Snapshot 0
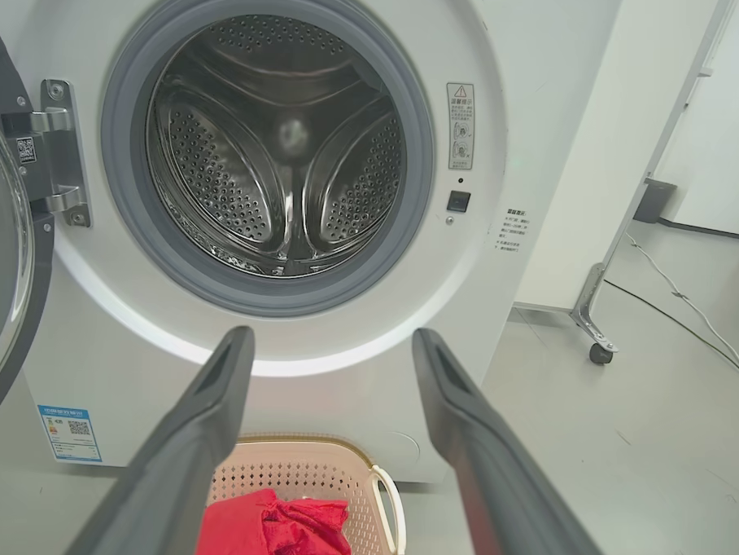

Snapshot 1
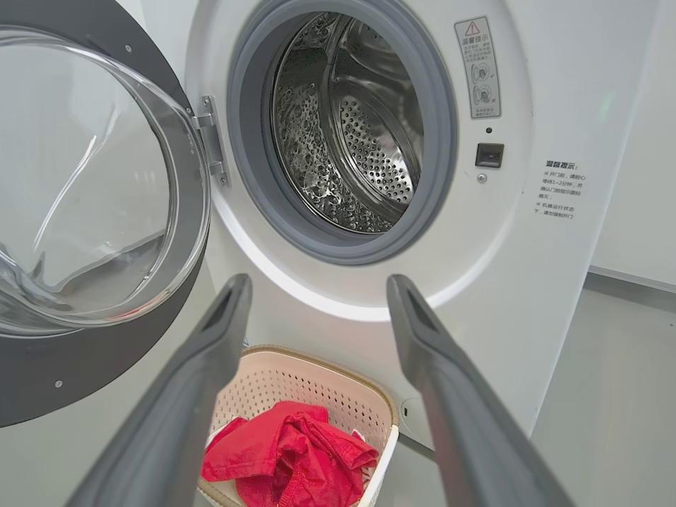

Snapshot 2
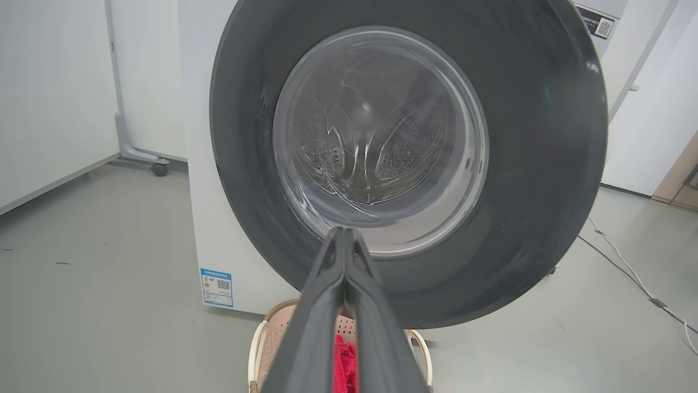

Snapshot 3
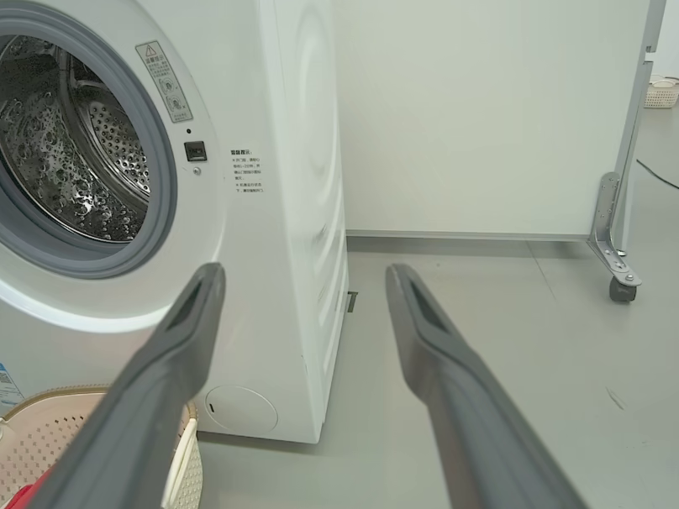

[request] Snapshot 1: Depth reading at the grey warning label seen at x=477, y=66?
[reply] Approximately 30.0 cm.
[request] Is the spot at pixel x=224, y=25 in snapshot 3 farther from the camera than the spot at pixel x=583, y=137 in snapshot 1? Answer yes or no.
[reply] Yes.
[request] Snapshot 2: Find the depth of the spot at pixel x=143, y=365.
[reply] Approximately 43.5 cm.
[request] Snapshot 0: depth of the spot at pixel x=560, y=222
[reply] Approximately 105.1 cm.
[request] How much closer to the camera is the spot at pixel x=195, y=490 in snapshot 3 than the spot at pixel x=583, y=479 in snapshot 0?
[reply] 19.9 cm.
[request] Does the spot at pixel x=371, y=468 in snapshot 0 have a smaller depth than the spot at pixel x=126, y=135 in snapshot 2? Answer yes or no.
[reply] Yes.
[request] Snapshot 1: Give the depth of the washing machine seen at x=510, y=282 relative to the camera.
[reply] Approximately 33.1 cm.
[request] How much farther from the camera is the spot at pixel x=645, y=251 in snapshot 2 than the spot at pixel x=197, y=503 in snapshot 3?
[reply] 84.6 cm.
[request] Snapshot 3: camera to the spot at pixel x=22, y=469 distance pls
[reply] Approximately 48.7 cm.
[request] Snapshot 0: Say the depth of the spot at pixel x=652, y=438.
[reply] Approximately 80.2 cm.
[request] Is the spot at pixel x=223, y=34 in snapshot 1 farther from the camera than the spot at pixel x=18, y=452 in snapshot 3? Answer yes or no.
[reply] No.
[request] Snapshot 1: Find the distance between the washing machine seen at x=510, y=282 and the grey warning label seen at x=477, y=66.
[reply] Approximately 18.8 cm.
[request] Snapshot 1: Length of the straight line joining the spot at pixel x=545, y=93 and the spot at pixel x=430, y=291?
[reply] Approximately 21.4 cm.
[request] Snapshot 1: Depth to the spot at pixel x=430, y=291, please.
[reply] Approximately 40.3 cm.
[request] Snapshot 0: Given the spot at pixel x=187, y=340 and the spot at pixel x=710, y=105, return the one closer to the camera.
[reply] The spot at pixel x=187, y=340.
